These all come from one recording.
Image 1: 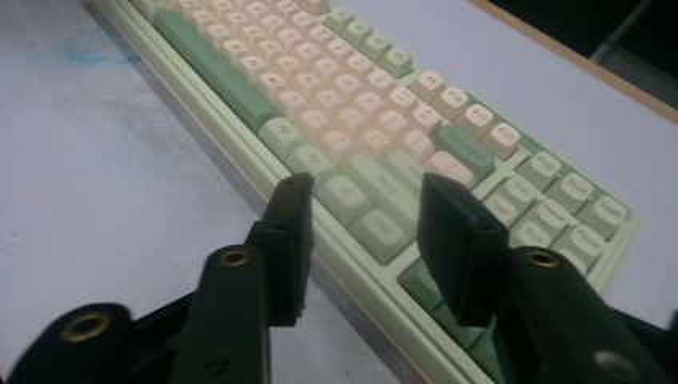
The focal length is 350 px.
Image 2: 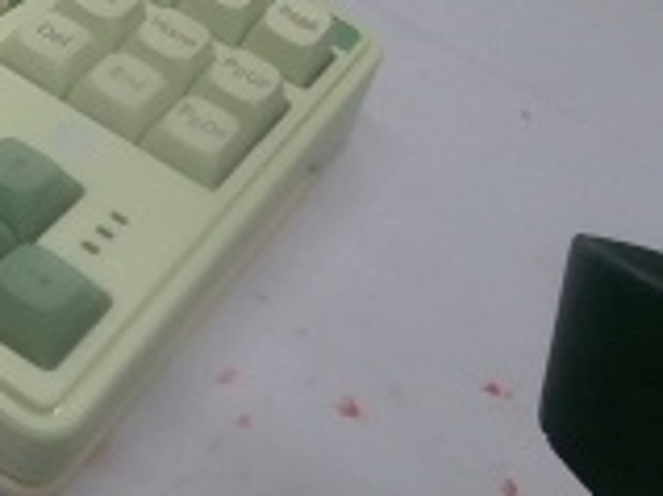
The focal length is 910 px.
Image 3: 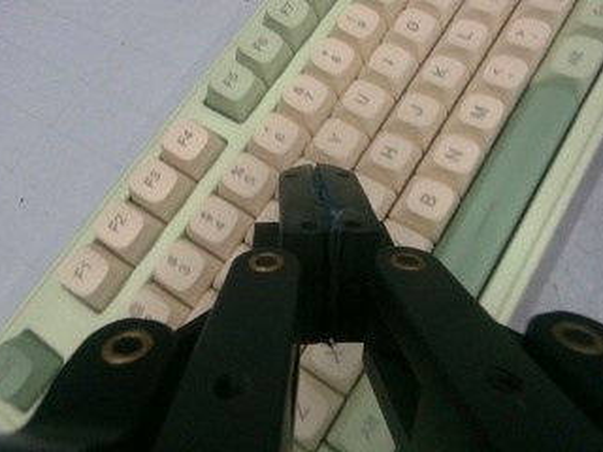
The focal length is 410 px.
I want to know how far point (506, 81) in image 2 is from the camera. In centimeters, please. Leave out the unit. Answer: 32.9
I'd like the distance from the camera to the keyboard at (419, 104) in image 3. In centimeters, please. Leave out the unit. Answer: 14.5
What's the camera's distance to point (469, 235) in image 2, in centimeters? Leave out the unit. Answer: 25.8
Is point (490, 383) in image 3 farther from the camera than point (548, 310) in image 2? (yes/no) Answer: No.
